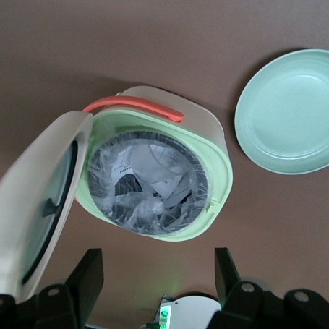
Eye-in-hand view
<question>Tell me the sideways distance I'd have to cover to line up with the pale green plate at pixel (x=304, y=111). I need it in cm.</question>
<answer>20.6 centimeters to the right</answer>
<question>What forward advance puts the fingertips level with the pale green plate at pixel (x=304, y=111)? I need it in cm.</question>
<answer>Around 29.6 centimeters</answer>
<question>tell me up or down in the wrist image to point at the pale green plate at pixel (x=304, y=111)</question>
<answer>Up</answer>
